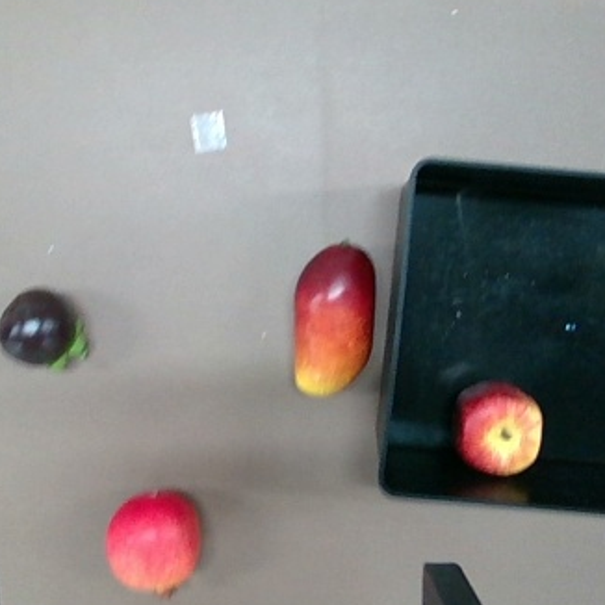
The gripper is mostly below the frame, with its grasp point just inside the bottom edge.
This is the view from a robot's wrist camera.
Question: Which way and how far, horizontally and vertically, to line the fingers up with the small dark purple fruit in mm? Just the number. Use signs: + is left and up.
Answer: (157, 12)

Question: If the end effector travels 200 mm straight along where it's pointed, does it stop short of the small dark purple fruit? Yes or no?
Answer: yes

Question: Is the apple at (x=500, y=418) beyond where the jaws end up after a 740 mm advance along their pointing direction? Yes or no?
Answer: no

Question: By how much, and which way, is the apple at (x=500, y=418) off to the side of the gripper in mm? Just the number. Use signs: + is left.
Answer: -189

